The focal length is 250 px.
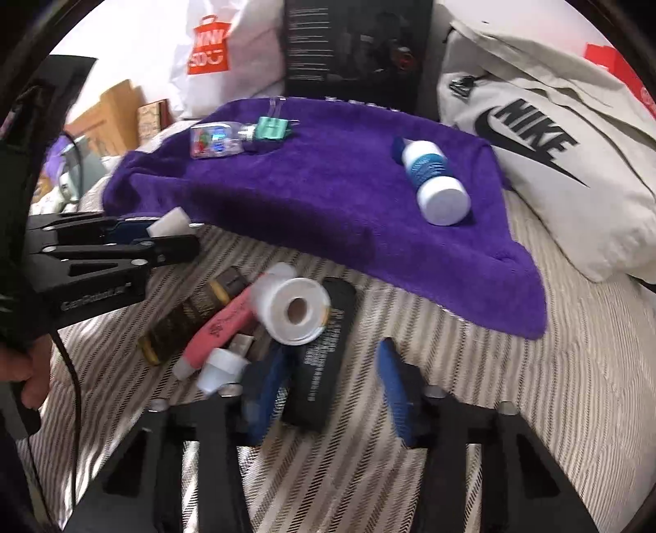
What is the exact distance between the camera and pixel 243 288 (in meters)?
0.137

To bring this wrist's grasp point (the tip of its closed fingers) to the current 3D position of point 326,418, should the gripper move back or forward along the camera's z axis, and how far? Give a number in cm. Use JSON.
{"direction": "back", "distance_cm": 2.9}

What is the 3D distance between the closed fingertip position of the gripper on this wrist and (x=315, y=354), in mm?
18

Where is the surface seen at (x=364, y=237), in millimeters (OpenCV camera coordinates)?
(16, -21, 129)

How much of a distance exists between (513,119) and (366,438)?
0.298m

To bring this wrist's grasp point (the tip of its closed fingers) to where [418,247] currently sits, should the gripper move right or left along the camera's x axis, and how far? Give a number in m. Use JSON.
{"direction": "right", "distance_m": 0.042}

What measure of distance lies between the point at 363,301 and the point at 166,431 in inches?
4.59

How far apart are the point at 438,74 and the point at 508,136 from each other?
155mm

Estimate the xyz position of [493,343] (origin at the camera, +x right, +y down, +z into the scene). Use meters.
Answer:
(0.095, 0.039, 0.125)

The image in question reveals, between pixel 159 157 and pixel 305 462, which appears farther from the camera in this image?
pixel 159 157

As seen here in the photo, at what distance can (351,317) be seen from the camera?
0.420 ft

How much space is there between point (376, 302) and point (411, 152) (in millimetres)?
135

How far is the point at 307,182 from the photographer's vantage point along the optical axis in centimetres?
20.0

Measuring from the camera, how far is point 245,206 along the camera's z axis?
0.144 metres

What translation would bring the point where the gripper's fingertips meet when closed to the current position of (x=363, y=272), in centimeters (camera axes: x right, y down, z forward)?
(1.7, -4.0, 2.2)

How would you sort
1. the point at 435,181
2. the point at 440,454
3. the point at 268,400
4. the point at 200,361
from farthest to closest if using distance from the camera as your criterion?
the point at 435,181, the point at 200,361, the point at 268,400, the point at 440,454

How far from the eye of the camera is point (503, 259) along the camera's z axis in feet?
0.373

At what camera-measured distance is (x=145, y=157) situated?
7.02 inches

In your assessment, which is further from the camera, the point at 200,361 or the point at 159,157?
the point at 159,157

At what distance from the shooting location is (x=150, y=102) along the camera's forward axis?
0.502m

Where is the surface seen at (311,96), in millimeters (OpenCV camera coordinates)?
(-33, -282, 316)

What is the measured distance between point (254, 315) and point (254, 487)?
0.089 meters

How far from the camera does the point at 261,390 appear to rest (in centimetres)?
7.8

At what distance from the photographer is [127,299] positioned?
0.084 metres

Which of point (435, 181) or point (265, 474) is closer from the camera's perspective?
point (265, 474)

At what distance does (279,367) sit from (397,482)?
79 mm

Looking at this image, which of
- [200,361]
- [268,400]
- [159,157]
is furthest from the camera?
[159,157]
